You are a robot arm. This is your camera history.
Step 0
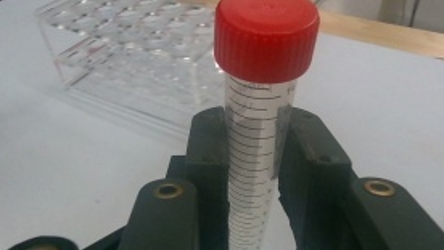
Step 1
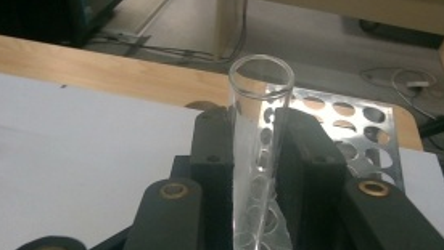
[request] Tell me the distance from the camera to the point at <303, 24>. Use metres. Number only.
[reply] 2.085
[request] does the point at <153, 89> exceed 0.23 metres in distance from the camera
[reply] yes
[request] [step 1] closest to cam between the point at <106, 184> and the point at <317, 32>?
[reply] point at <106, 184>
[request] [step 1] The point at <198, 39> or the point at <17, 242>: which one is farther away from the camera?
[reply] point at <198, 39>
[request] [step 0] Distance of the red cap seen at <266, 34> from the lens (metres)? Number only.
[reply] 0.060
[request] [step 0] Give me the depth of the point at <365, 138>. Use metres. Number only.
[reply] 0.263
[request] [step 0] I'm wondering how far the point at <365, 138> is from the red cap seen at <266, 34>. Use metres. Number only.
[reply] 0.228
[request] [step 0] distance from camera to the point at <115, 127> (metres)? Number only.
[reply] 0.287
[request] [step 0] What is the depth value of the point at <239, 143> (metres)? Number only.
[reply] 0.085
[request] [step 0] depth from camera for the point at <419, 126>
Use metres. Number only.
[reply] 0.271
